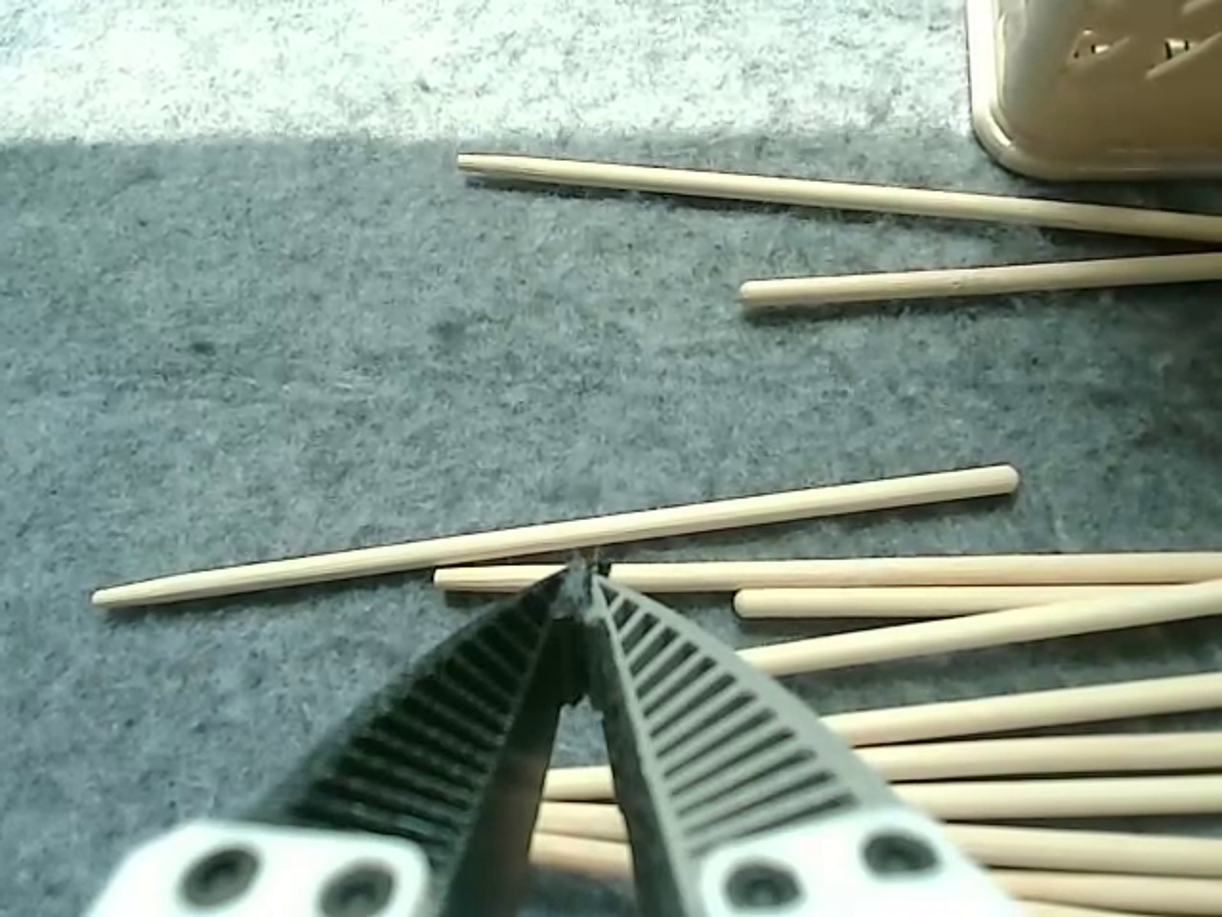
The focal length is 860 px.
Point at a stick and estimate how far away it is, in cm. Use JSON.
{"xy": [556, 537], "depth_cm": 17.5}
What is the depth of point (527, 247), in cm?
21.1
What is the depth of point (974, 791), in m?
0.147
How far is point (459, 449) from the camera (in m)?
0.191
